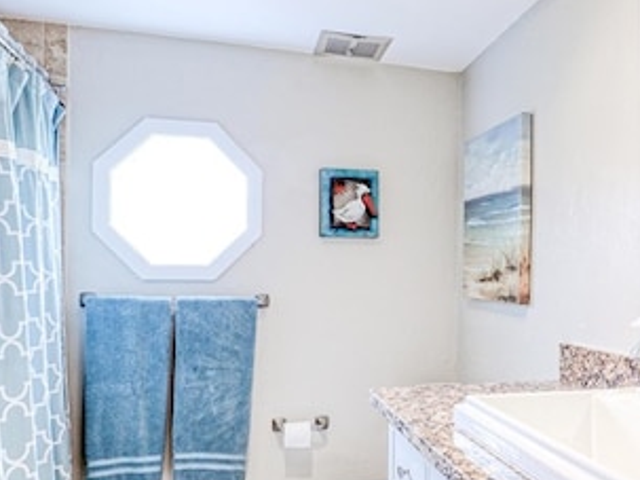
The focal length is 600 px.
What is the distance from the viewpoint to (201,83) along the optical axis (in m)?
2.45

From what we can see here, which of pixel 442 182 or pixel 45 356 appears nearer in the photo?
pixel 45 356

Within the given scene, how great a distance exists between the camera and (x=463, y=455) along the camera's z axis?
98 cm

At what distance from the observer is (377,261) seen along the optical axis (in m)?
2.49

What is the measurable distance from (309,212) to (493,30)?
0.97 m

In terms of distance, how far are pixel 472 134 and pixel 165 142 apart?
1.21 metres

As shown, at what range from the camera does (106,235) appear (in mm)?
2344

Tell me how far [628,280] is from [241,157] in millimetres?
1534

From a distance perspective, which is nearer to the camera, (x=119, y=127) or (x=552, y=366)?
(x=552, y=366)

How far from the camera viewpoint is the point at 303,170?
2.48 meters

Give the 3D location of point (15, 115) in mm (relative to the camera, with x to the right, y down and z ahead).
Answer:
(-854, -345, 1903)

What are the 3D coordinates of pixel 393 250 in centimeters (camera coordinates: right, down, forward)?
(32, 5, 251)

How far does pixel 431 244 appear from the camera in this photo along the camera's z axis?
253cm

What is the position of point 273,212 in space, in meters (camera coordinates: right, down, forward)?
(-0.17, -0.10, 2.44)

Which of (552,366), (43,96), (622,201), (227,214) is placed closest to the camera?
(622,201)

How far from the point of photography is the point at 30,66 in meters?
1.99

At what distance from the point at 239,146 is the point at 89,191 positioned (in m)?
0.57

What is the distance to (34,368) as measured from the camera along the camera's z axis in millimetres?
1814

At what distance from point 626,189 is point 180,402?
169cm

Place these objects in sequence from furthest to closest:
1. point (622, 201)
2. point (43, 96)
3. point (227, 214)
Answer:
1. point (227, 214)
2. point (43, 96)
3. point (622, 201)

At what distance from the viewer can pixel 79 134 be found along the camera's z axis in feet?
7.76

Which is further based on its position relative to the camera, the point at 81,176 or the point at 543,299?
the point at 81,176

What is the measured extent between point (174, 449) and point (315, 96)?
1475 mm
